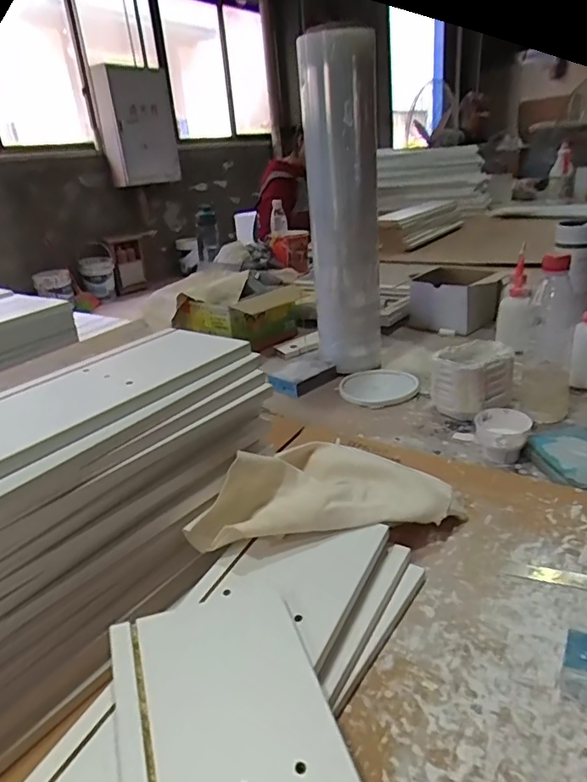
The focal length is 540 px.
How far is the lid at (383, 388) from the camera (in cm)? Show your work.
Edges: (339, 394), (419, 383)
True size ≈ 13.2 cm
Apparent size = √((419 - 339)² + (394 - 383)²) = 81 px
Depth = focal length × true size / apparent size = 540 × 13.2 / 81 = 88.0 cm
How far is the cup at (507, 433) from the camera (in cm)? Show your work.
Edges: (474, 424), (532, 424)
True size ≈ 7.2 cm
Apparent size = 532 - 474 = 58 px
Depth = focal length × true size / apparent size = 540 × 7.2 / 58 = 67.0 cm
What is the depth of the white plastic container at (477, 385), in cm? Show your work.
Edges: (431, 380), (513, 380)
True size ≈ 11.9 cm
Apparent size = 513 - 431 = 82 px
Depth = focal length × true size / apparent size = 540 × 11.9 / 82 = 78.4 cm
